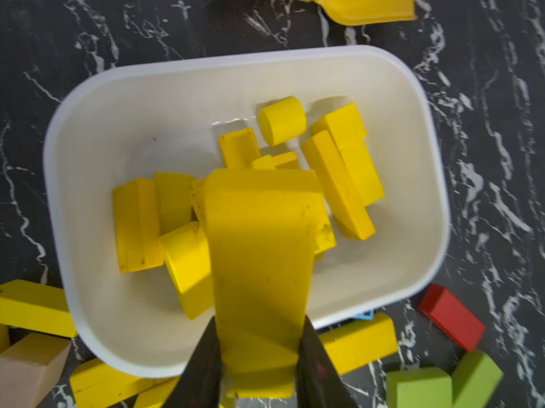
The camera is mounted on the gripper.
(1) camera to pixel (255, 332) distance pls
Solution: 75 mm
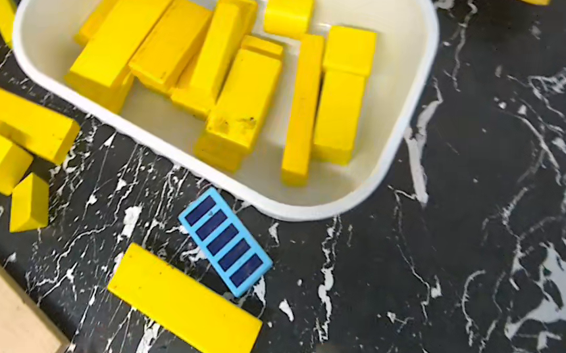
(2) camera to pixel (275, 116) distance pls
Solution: 308 mm
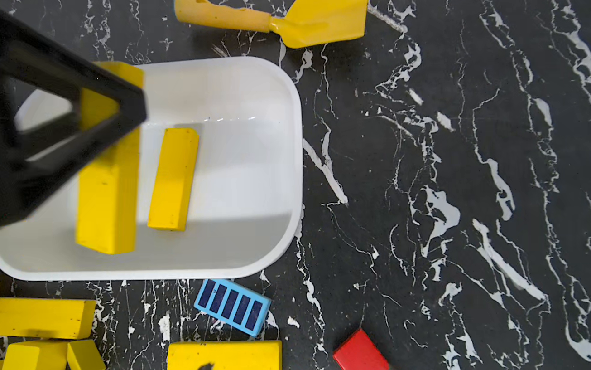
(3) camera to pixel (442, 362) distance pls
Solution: 224 mm
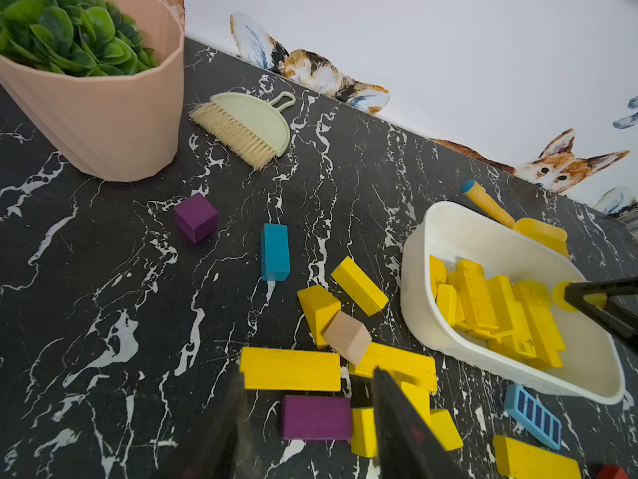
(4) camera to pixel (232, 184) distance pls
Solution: 315 mm
